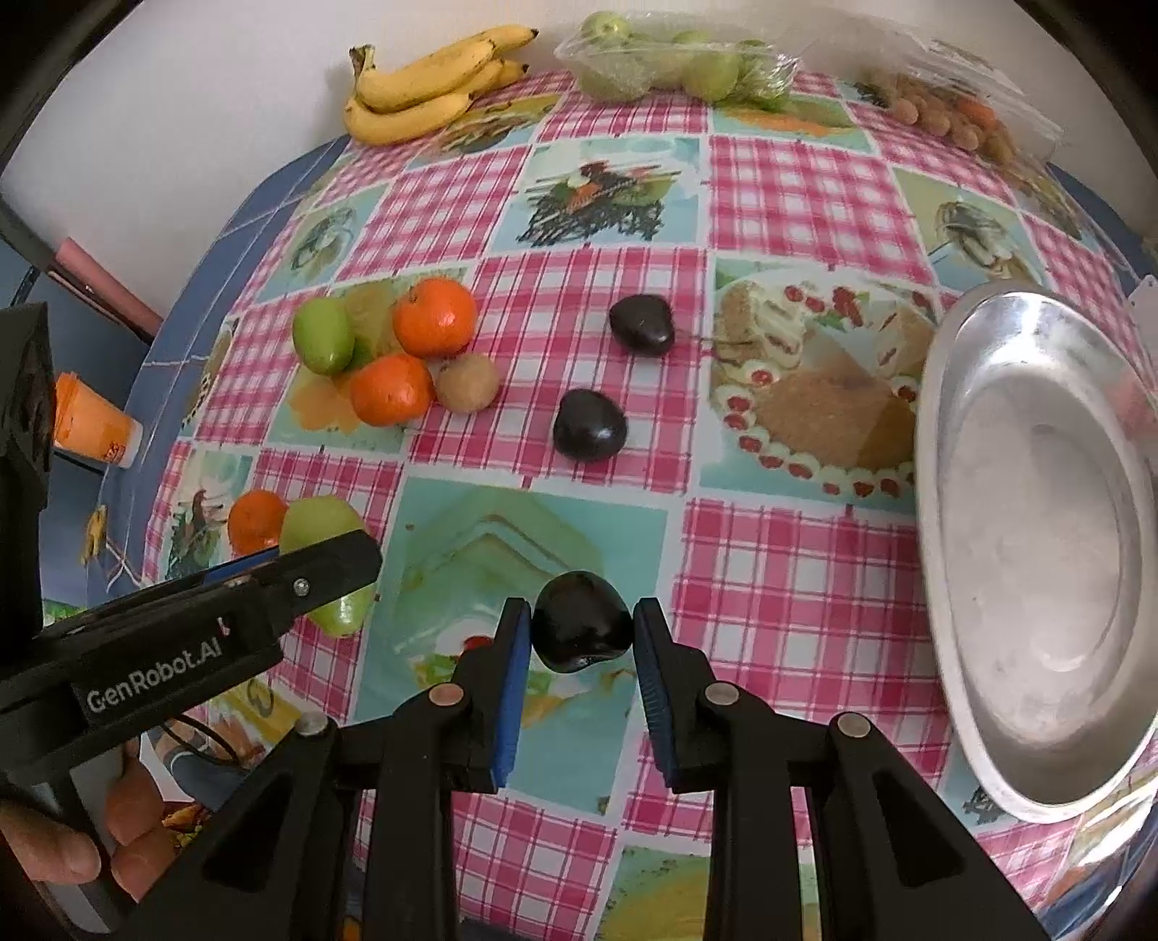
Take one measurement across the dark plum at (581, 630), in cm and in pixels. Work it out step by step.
Physical span ≈ 2.7 cm
Opposite edges: (562, 574), (593, 664)
Span in the image = √((593 - 562)² + (664 - 574)²) = 95 px
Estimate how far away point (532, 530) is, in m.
0.17
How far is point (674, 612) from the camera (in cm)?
14.5
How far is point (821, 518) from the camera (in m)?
0.14
